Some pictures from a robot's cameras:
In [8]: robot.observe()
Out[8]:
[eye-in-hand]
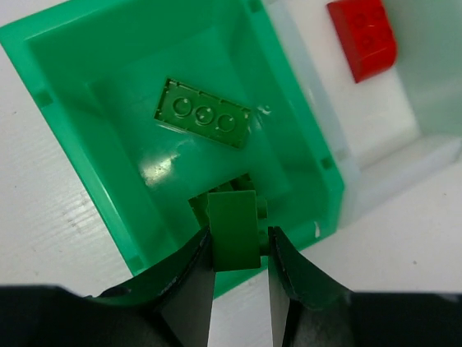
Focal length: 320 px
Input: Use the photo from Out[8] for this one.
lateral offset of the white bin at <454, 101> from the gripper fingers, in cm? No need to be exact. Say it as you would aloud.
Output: Fourteen centimetres to the right
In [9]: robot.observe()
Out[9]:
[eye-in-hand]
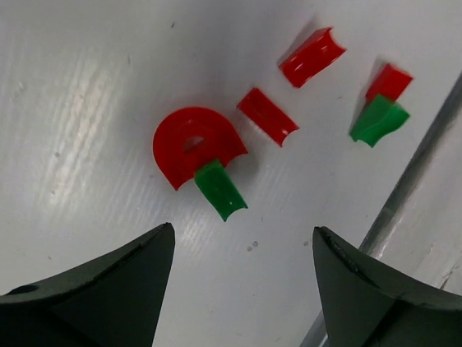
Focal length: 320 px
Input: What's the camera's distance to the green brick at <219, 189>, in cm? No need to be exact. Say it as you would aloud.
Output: Seventeen centimetres
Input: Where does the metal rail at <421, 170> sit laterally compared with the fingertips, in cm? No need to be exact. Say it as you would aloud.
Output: Thirteen centimetres to the right
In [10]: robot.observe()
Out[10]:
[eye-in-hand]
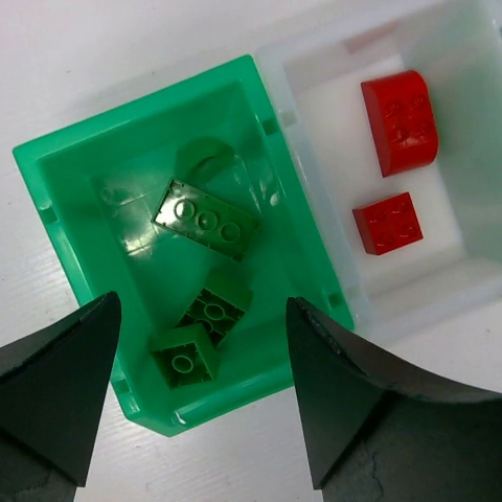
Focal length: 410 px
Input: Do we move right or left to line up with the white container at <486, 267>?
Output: Right
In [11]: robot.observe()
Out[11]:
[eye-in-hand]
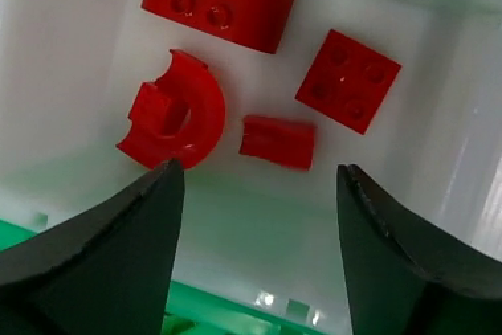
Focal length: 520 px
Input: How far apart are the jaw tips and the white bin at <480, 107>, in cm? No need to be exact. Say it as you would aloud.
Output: Eight centimetres
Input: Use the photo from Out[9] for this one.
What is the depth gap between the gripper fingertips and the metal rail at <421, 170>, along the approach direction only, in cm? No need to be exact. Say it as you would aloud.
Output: Nine centimetres
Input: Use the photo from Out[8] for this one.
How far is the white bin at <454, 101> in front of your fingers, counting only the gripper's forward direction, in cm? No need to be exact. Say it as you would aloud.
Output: Eleven centimetres
